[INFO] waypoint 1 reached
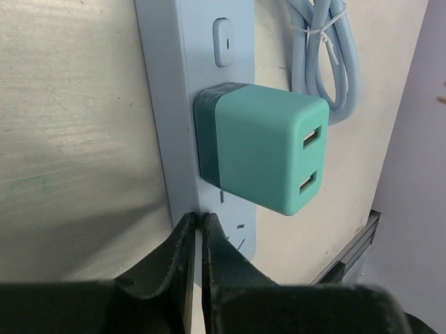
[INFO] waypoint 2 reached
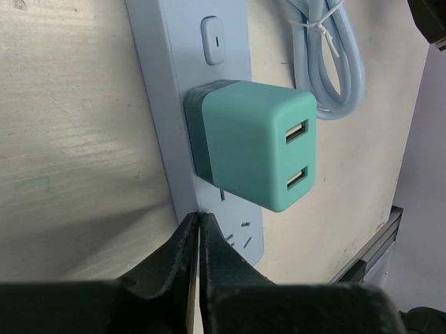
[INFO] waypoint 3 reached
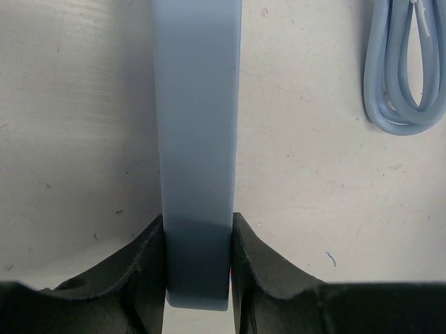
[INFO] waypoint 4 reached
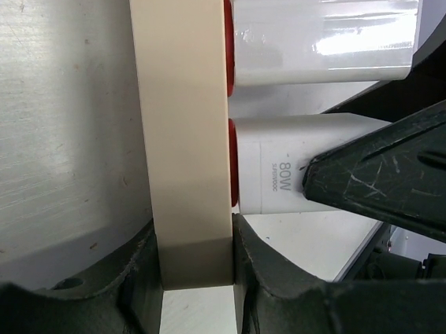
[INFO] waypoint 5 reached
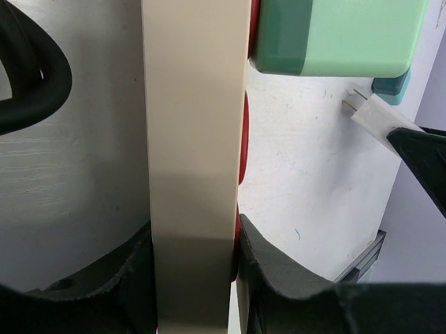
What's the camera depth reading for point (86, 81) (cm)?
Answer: 10.3 centimeters
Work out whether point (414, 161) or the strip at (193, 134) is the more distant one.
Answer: point (414, 161)
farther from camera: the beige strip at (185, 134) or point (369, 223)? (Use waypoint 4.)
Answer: point (369, 223)
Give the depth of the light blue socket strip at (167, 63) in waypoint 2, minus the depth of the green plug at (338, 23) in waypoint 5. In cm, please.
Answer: 2.7 centimeters
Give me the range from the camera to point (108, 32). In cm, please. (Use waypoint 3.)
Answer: 11.5 centimeters
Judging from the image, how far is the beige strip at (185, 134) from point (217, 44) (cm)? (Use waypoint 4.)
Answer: 3.0 centimeters
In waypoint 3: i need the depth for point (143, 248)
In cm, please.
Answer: 10.0 centimeters
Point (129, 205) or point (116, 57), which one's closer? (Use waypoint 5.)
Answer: point (116, 57)
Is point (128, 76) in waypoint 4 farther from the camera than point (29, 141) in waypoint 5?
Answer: yes
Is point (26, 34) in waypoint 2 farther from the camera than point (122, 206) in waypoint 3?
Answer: no
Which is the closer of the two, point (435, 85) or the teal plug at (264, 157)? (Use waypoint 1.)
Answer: the teal plug at (264, 157)
